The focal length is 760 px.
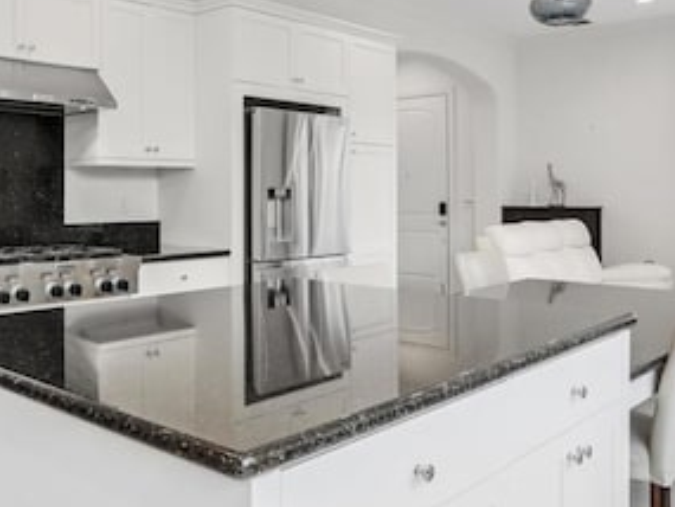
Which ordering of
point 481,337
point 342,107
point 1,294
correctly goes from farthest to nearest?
point 342,107, point 1,294, point 481,337

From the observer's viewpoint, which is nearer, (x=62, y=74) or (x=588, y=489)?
(x=588, y=489)

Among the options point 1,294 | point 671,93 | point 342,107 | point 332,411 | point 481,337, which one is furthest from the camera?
point 671,93

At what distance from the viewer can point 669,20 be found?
25.2 ft

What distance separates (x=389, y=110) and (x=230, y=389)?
179 inches

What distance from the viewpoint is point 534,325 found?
6.23ft

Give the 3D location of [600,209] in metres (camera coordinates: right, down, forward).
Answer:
(2.45, -0.45, 7.94)

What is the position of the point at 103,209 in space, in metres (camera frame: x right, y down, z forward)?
(-1.35, -0.25, 4.19)

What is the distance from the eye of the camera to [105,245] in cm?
419

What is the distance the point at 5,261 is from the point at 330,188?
2.25 meters

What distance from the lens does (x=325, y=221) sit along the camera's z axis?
4.73 metres

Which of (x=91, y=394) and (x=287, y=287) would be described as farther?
(x=287, y=287)

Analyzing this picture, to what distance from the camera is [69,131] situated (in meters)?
3.94

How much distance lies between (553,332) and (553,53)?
7073 mm

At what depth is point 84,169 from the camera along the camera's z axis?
4038 millimetres

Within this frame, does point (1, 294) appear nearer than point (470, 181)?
Yes

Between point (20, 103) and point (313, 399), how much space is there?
302 centimetres

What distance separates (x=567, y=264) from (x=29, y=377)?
5.53 meters

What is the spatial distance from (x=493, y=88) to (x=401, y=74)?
1.12m

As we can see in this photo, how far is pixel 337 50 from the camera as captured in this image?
16.3ft

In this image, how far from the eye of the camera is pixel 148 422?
3.33 feet

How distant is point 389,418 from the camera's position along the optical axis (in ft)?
3.85

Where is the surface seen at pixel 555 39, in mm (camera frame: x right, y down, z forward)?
(2179, -2230, 8296)
